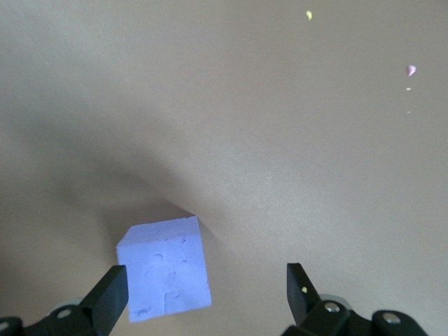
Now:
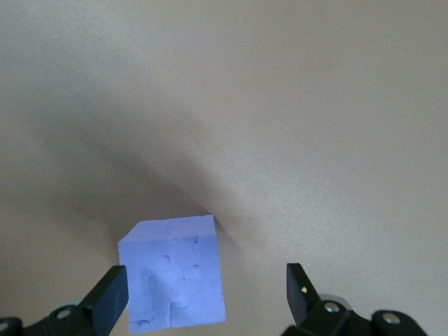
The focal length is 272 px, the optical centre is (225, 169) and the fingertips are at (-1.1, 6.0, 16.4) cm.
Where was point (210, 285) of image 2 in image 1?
[197, 277]
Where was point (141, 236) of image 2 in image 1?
[136, 238]
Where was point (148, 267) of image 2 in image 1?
[144, 265]
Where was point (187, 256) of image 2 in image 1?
[177, 253]
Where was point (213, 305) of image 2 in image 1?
[200, 293]
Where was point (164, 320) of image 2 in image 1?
[160, 308]
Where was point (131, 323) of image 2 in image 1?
[132, 313]
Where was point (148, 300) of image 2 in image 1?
[145, 293]
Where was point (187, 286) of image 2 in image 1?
[178, 278]
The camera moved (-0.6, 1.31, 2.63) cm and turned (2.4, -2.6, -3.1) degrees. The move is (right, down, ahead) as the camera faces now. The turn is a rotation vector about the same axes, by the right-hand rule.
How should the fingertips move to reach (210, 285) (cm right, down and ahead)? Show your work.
In image 1: (197, 277)
Lens distortion: small
With the camera's turn undone = (197, 277) rotated by (-2.4, 2.6, 3.1) degrees = (203, 289)
Shift in x = 203 - 210 = -7 px, too small to triangulate
Estimated depth: about 17.7 cm
Right of the camera: about -1.0 cm
Down from the camera: about 7.7 cm
From the fingertips = (right, down, depth) - fingertips = (-1.0, 7.7, 17.7) - (-1.1, 6.0, 16.4) = (0.1, 1.7, 1.3) cm
If I closed now, would that point be between the fingertips? no
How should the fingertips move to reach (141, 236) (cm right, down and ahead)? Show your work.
In image 1: (136, 238)
Lens distortion: small
With the camera's turn undone = (136, 238) rotated by (-2.4, 2.6, 3.1) degrees = (145, 245)
Shift in y = 245 - 236 = 9 px, too small to triangulate
Estimated depth: about 18.5 cm
Right of the camera = (x - centre x) * depth / focal length = (141 - 225) * 18.5 / 272 = -5.7 cm
Down from the camera = (y - centre y) * depth / focal length = (236 - 169) * 18.5 / 272 = 4.6 cm
From the fingertips = (right, down, depth) - fingertips = (-5.7, 4.6, 18.5) - (-1.1, 6.0, 16.4) = (-4.6, -1.4, 2.1) cm
If I closed now, would that point be between the fingertips? no
